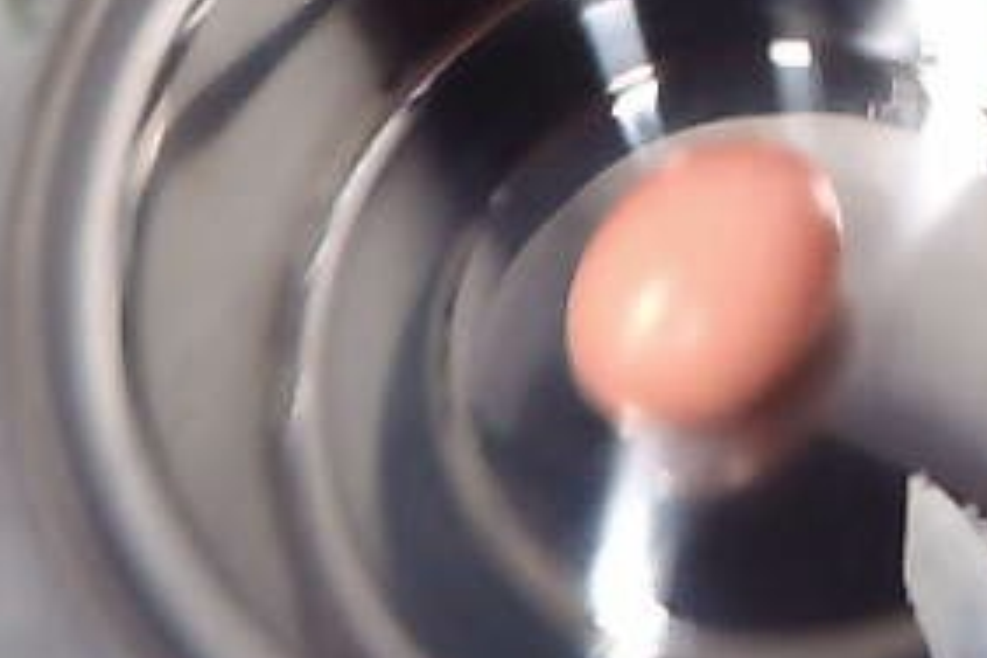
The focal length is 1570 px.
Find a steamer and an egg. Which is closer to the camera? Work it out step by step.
Steamer: pixel (260, 218), depth ≈ 30.2 cm
Egg: pixel (708, 292), depth ≈ 27.4 cm
Comparison: 27.4 < 30.2
Answer: egg
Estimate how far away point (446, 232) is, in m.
0.334
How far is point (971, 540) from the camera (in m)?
0.125
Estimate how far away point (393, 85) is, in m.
0.319
